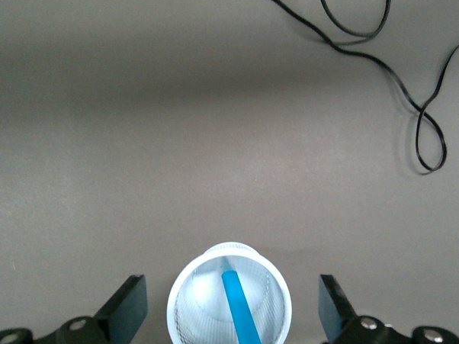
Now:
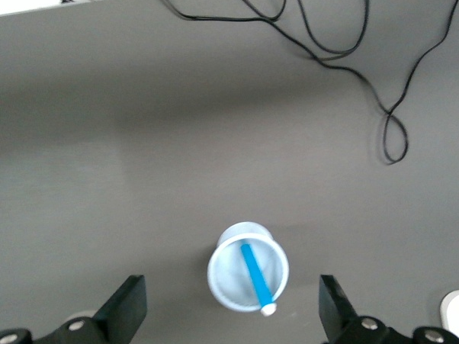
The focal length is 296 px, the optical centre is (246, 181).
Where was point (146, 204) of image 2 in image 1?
[98, 209]
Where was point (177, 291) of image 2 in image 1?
hidden
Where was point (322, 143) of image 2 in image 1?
[336, 143]
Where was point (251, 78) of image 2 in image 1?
[249, 59]
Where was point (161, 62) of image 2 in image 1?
[138, 34]
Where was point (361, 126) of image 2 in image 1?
[386, 124]
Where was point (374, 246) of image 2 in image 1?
[409, 285]
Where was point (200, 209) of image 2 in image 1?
[172, 221]
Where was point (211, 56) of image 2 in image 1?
[201, 31]
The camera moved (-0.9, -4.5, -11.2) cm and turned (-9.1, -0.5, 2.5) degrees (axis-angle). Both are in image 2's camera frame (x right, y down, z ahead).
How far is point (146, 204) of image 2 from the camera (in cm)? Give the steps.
Match in image 1: (98, 209)
Lens distortion: small
Without the rotation = (98, 209) rotated by (9.1, 0.5, -2.5) degrees = (102, 168)
Parallax in x = 102 - 146 = -44 px
Pixels from centre = 102 - 246 = -144 px
Depth = (focal length * move right - pixels from centre * move ahead) / parallax = (296 * (-0.9) - (-144) * (-11.2)) / (-44) = (-266.4 - 1612.8) / (-44) = -1879.2 / (-44) = 42.7 cm
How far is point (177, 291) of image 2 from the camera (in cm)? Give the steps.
Match in image 1: hidden, so can't triangulate
Depth by eye ≈ 42.6 cm
